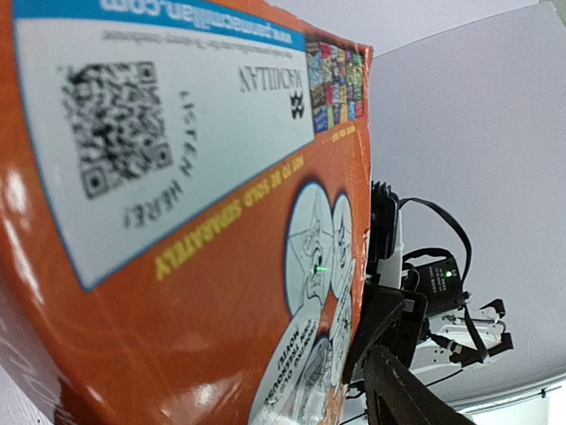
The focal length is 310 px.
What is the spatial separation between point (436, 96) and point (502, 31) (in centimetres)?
31.0

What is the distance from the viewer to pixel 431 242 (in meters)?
0.750

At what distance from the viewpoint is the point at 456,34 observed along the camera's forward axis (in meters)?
0.675

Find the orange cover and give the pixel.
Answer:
(178, 266)

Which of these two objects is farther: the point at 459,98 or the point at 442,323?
the point at 459,98

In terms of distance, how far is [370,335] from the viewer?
0.539 ft

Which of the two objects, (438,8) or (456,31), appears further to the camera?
(456,31)

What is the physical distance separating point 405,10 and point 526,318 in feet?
2.832

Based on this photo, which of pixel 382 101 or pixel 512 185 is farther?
pixel 382 101

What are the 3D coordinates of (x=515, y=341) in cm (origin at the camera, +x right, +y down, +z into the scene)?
(64.9, 36.2, 63.2)

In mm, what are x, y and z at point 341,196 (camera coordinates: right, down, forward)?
(20, -5, 104)

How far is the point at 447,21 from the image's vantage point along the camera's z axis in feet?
2.119

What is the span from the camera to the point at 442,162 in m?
0.728

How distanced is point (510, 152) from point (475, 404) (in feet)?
2.391

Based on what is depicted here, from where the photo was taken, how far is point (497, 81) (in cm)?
63.8

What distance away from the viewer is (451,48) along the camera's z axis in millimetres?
687

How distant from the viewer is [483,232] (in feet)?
2.244

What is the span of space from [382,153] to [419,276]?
0.585 meters
